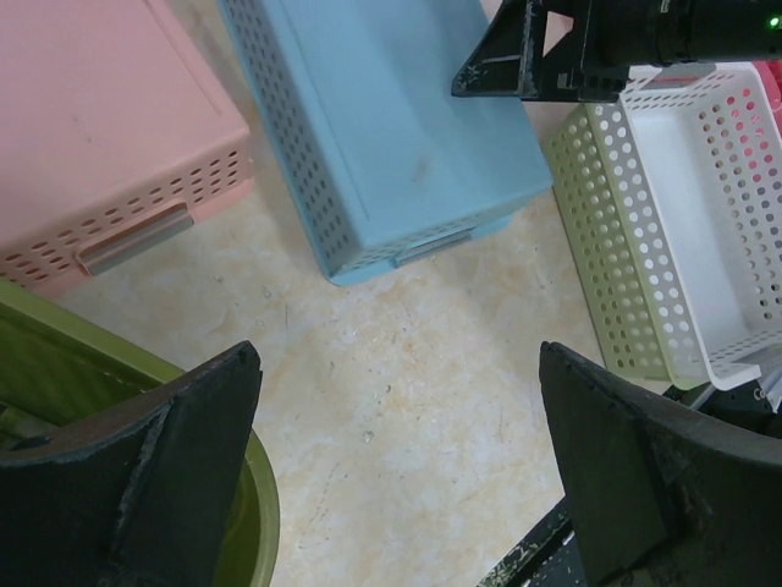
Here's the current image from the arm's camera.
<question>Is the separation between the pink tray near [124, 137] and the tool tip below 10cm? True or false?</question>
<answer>False</answer>
